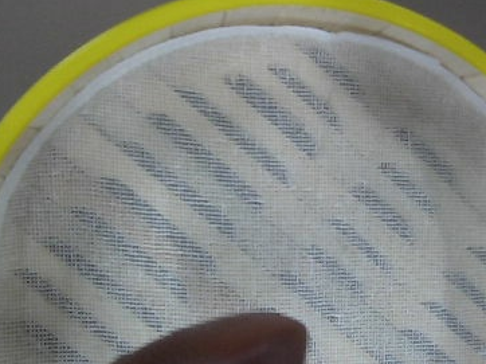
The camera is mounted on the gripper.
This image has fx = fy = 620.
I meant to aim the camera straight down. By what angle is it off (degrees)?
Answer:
~6 degrees
